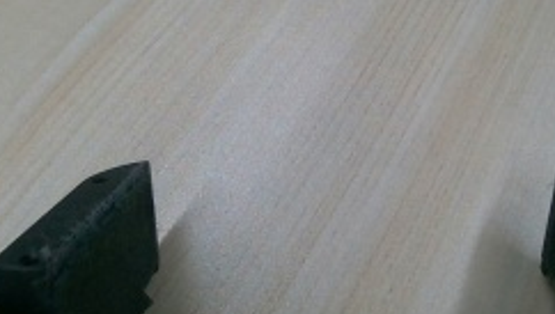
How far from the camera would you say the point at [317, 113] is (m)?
0.119 m
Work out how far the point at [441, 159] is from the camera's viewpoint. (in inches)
4.4 in
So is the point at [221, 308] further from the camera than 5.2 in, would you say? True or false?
false
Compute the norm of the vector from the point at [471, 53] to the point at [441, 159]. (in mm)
34 mm
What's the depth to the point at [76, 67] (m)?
0.128 m
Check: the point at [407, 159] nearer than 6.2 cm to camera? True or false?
false
